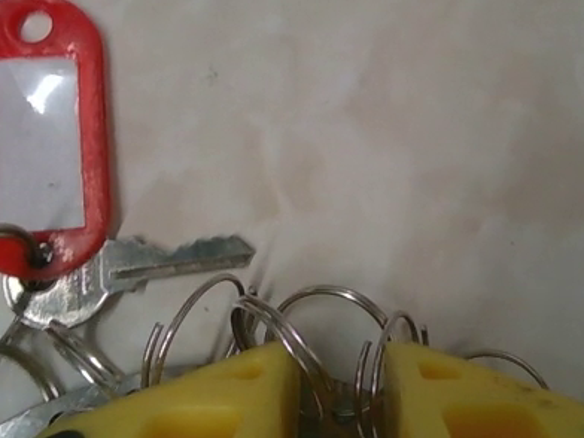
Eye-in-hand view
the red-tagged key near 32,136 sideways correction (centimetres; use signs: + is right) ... -5
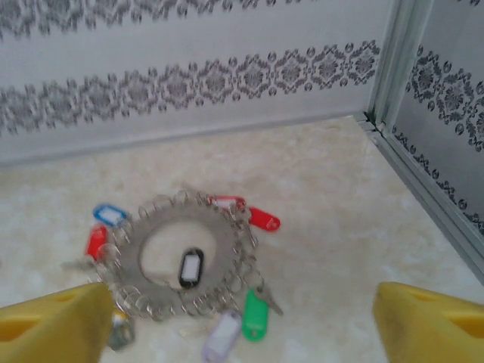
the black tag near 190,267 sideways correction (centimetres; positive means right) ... -5
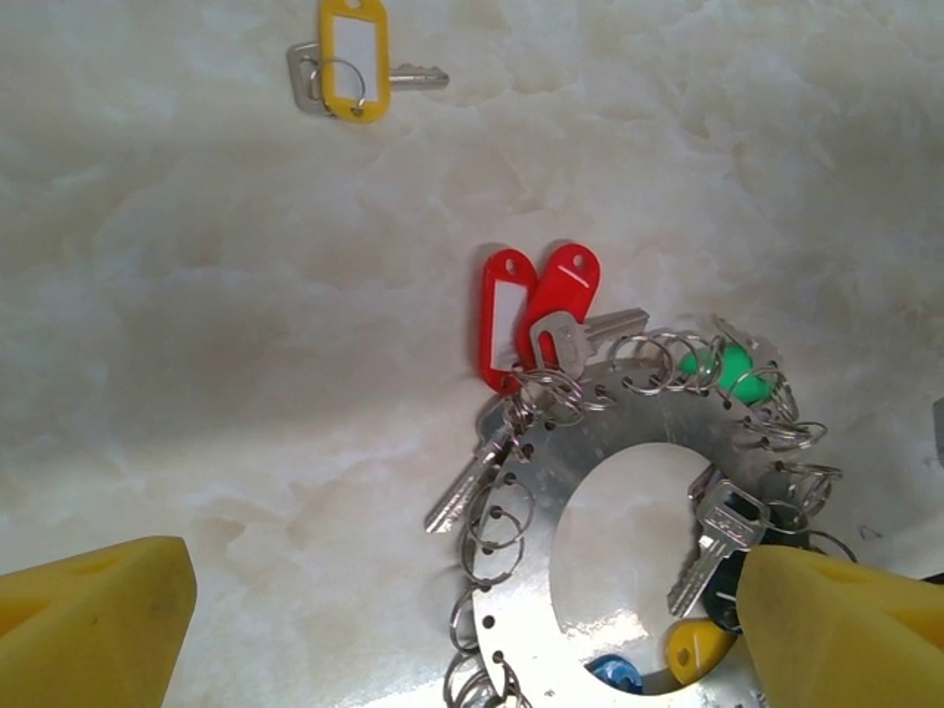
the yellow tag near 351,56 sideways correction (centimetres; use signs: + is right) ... -4
